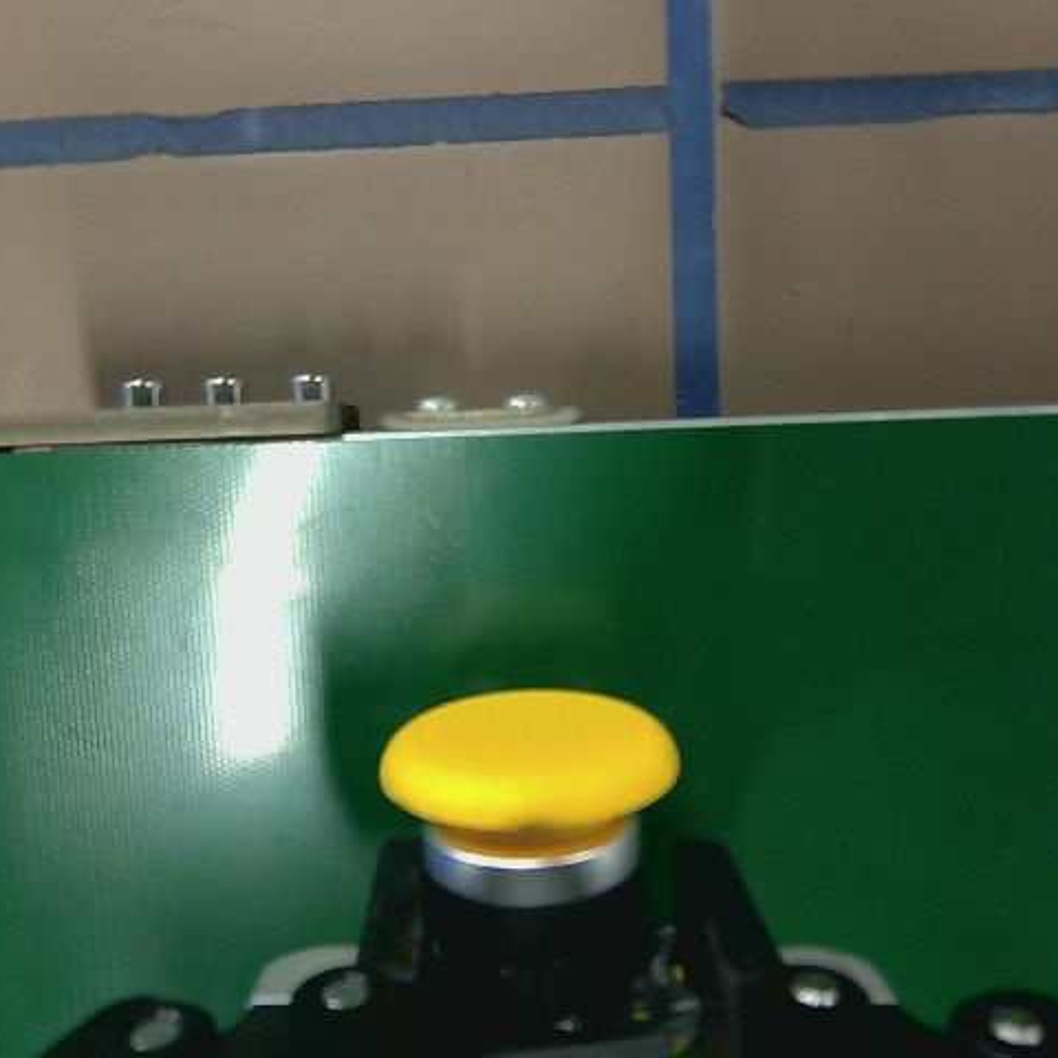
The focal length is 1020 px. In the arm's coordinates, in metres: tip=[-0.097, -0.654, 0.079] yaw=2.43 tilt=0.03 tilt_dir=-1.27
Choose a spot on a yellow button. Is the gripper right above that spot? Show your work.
Yellow button: pixel (530, 763)
Spot straight below the gripper: (567, 898)
Error right in the picture ≈ -0.006 m
Error up in the picture ≈ 0.027 m
Picture right, in the arm's axes = (cos(yaw), sin(yaw)) = (cos(2.43), sin(2.43)) = (-0.757, 0.653)
Picture up, in the arm's axes = (-sin(yaw), cos(yaw)) = (-0.653, -0.757)
Move = error right × picture right + error up × picture up = -0.006 × (-0.757, 0.653) + 0.027 × (-0.653, -0.757) = (-0.013, -0.024) m
New position = tip + move = (-0.097, -0.654) + (-0.013, -0.024) = (-0.110, -0.678) m
Distance to move = √((-0.013)² + (-0.024)²) = 0.027 m
Lined up (within 0.02 m)? 0.027 ≥ 0.02, so no
